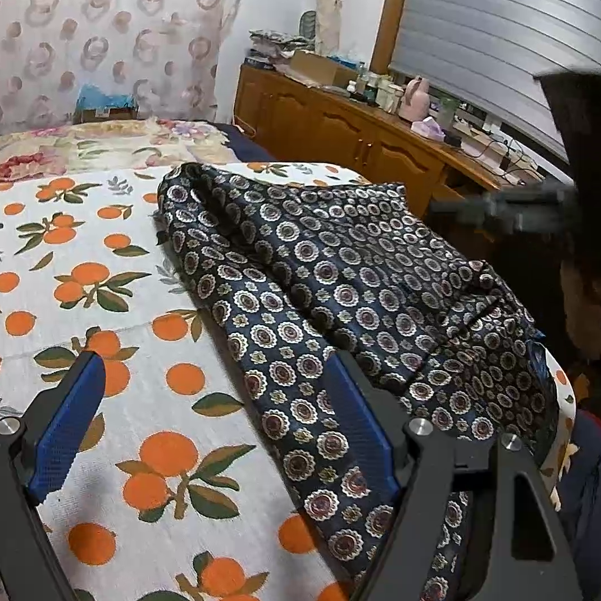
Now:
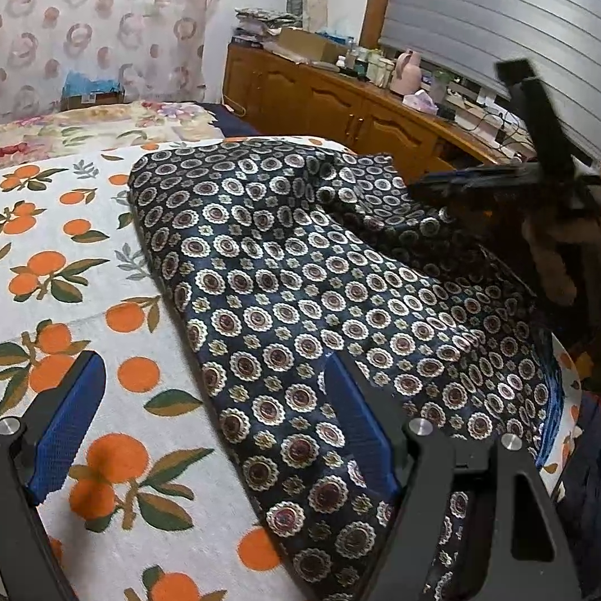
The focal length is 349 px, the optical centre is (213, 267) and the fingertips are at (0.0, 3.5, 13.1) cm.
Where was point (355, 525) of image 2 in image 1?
[381, 508]
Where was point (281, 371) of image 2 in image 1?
[312, 378]
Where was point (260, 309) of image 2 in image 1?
[291, 324]
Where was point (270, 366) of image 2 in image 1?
[303, 373]
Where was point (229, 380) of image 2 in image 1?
[269, 385]
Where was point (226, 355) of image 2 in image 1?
[265, 364]
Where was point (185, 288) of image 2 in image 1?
[224, 306]
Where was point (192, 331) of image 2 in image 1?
[233, 343]
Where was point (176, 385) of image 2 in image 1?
[219, 388]
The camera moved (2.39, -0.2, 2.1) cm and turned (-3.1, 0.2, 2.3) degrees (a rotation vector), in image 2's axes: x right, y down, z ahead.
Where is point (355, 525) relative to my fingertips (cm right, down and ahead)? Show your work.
In image 1: (381, 508)
Lens distortion: noticeable, but triangulation still works here
With the camera's turn undone = (381, 508) rotated by (3.1, -0.2, -2.3) degrees = (383, 474)
Parallax in y = 474 − 525 = -51 px
Pixels from centre = 474 − 267 = 207 px
Depth = (focal length × move down − pixels from centre × move ahead) ÷ parallax = (349 × (-0.2) − 207 × 2.1) ÷ (-51) = (-69.8 − 434.7) ÷ (-51) = -504.5 ÷ (-51) = 9.9 cm
Right of the camera ≈ 5.5 cm
Down from the camera ≈ 10.0 cm
Offset = (right, down, depth) − fingertips = (5.5, 10.0, 9.9) − (0.0, 3.5, 13.1) = (5.5, 6.5, -3.2) cm
Between the fingers? no
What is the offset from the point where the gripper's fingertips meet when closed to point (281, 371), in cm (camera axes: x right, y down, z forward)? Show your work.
In image 1: (312, 378)
Lens distortion: too large to triangulate
Estimated depth ≈ 16.4 cm
Right of the camera ≈ 3.3 cm
Down from the camera ≈ 5.1 cm
Offset = (right, down, depth) − fingertips = (3.3, 5.1, 16.4) − (0.0, 3.5, 13.1) = (3.3, 1.6, 3.3) cm
Between the fingers? no
